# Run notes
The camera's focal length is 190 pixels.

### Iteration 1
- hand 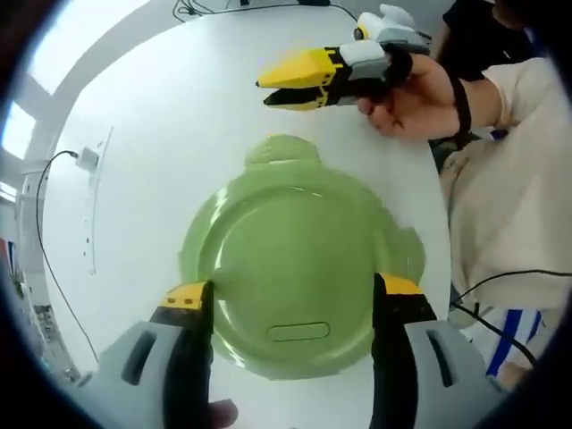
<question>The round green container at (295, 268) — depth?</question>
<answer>4.6 inches</answer>
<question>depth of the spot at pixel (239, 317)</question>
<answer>4.4 inches</answer>
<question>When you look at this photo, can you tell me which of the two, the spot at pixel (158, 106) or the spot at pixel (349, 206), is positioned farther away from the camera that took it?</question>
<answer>the spot at pixel (158, 106)</answer>

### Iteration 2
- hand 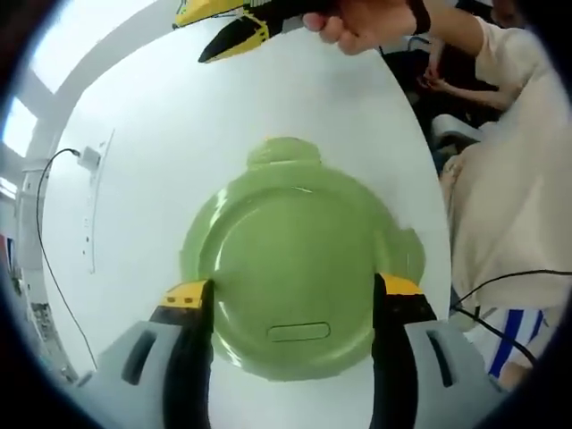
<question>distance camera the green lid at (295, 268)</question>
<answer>4.6 inches</answer>
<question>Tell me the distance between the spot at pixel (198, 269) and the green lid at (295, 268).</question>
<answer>2.6 inches</answer>
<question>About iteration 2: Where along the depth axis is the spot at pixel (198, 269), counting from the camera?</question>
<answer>4.5 inches</answer>
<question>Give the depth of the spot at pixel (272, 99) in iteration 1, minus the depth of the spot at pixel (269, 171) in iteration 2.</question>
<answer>1.1 inches</answer>
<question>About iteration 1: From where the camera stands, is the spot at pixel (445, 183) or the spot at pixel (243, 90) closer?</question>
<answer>the spot at pixel (243, 90)</answer>
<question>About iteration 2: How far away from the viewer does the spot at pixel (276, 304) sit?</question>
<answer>4.4 inches</answer>
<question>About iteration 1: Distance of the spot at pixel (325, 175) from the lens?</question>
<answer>4.8 inches</answer>
